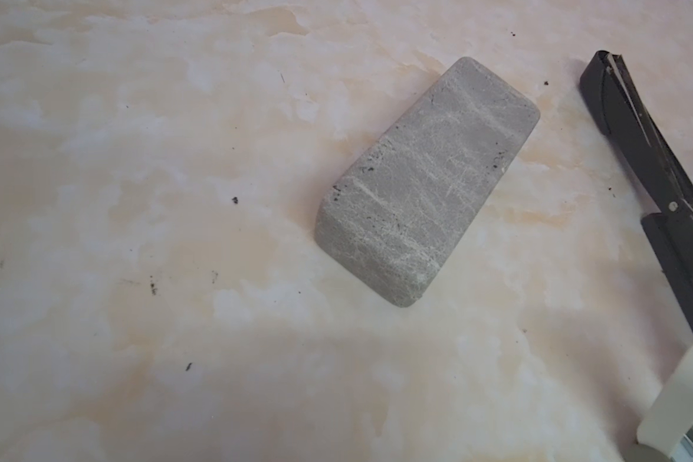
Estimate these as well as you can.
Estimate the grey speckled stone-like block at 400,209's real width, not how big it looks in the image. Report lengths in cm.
6.3 centimeters
